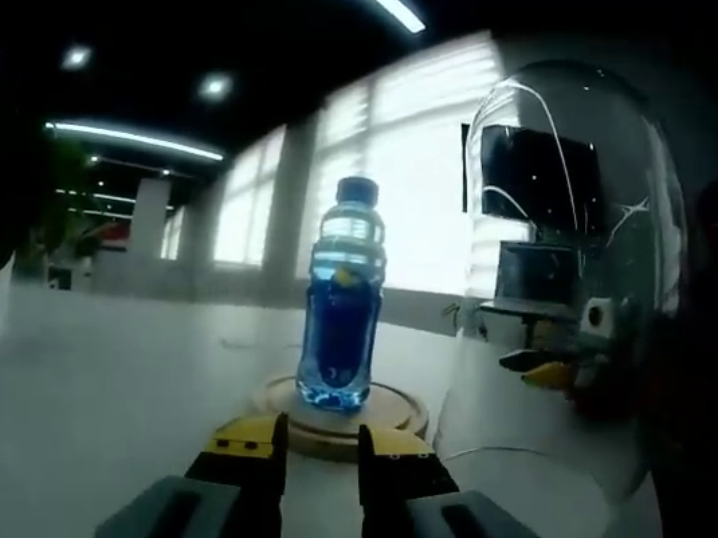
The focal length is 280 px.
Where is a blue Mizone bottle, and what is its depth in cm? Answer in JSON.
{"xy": [349, 260], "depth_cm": 22.6}
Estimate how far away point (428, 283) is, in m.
1.526
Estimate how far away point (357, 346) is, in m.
0.238
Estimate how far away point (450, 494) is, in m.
0.060
